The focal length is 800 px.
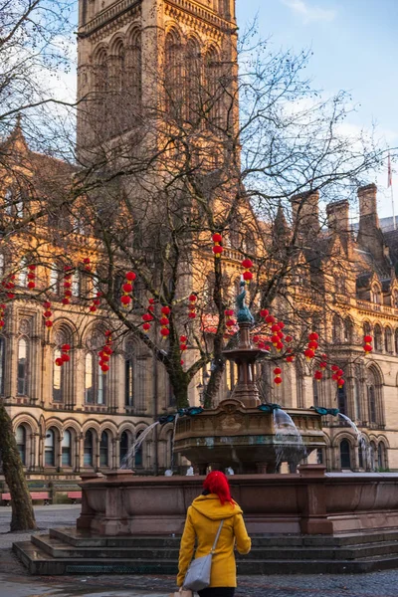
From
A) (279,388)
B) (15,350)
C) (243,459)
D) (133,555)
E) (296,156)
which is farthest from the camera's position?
(279,388)

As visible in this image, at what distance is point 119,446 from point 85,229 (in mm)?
31478

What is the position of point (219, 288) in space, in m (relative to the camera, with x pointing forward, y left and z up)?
(19.02, -0.48, 0.25)

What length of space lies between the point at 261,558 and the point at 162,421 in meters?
6.14

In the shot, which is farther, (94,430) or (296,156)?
(94,430)

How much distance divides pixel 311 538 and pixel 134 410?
41.0m

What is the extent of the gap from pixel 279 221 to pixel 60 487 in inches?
1049

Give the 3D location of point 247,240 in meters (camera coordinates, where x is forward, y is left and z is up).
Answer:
(20.41, -1.23, 1.48)

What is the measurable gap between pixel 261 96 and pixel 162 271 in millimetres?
4926

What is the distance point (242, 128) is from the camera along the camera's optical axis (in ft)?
64.1

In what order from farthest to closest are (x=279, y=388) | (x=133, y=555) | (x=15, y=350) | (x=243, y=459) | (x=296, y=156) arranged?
(x=279, y=388), (x=15, y=350), (x=296, y=156), (x=243, y=459), (x=133, y=555)

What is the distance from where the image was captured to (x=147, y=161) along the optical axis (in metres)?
17.5

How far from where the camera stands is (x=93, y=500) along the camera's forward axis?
13.8 metres

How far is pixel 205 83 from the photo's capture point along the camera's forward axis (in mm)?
20922

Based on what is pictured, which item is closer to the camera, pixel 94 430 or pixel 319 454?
pixel 94 430

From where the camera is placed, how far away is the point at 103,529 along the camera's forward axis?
41.5ft

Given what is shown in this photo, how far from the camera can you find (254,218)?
787 inches

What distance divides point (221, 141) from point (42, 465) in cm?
3081

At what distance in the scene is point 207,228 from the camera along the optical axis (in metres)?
19.3

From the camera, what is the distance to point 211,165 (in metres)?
19.6

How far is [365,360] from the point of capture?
64938 mm

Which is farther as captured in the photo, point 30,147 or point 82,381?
point 82,381

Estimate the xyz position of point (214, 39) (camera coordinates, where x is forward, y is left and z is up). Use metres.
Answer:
(62.16, -1.20, 20.13)
